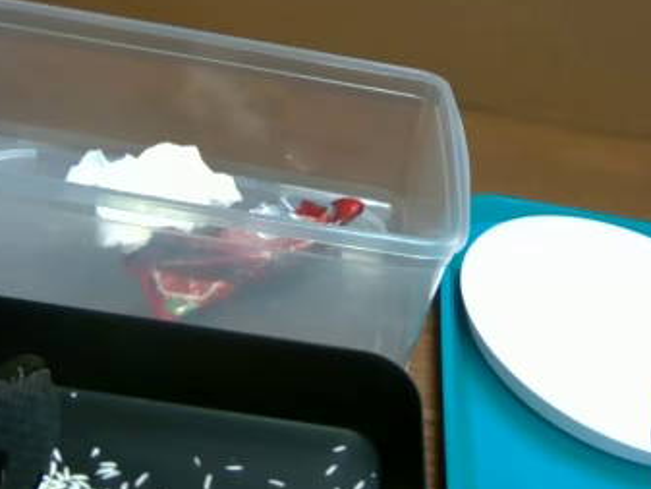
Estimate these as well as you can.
gripper to the black tray located at <188, 397> move?? left right up down fwd back
Use centimetres.
Looks like 7.5cm to the left, 13.9cm down and 13.3cm forward.

Say the depth of the small plate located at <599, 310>. Use centimetres.
I'd estimate 37.5cm.

In the left-right direction, how far is the teal tray located at <526, 470> from the fingers, in centimetres?
7.5cm to the right, approximately.

The small plate is on the left or the right of the end effector?
Right for the small plate.

How far ahead, along the approach direction, is the teal tray located at <526, 470> from the gripper fingers, in centimetres?
12.1cm from the fingertips.

